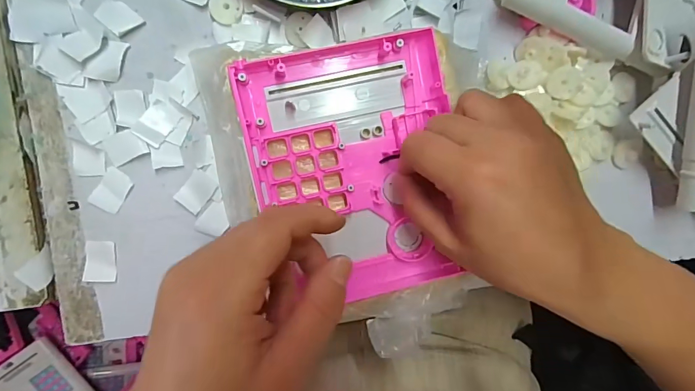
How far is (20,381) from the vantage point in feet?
2.029

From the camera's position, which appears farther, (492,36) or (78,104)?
(492,36)

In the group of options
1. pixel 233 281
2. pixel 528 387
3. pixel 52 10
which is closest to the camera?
pixel 233 281

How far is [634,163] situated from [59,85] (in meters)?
0.436

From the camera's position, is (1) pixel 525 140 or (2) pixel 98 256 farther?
(2) pixel 98 256

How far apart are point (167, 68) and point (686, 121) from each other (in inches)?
14.63

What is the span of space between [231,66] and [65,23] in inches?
4.91

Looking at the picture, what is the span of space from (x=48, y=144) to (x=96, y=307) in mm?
120

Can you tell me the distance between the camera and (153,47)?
0.255 meters

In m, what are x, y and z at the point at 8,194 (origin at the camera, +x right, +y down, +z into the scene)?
(-0.226, -0.001, 0.246)

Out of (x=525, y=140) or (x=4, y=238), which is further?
(x=4, y=238)

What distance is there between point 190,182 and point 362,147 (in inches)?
4.96

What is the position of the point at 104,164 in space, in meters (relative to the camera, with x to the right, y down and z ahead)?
(-0.171, -0.022, 0.259)

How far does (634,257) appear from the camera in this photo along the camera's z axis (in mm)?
197

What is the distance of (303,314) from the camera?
16.7 cm

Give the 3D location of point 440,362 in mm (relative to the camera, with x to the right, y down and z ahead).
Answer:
(85, 152, 346)

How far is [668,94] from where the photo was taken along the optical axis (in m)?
0.270

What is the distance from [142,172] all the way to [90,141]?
0.040 metres

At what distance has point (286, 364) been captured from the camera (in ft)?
0.534

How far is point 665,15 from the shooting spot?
27.1cm

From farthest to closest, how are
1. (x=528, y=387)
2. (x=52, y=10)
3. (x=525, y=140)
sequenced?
(x=528, y=387)
(x=52, y=10)
(x=525, y=140)

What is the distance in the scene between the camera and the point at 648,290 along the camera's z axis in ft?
0.634

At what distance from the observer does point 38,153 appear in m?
0.254
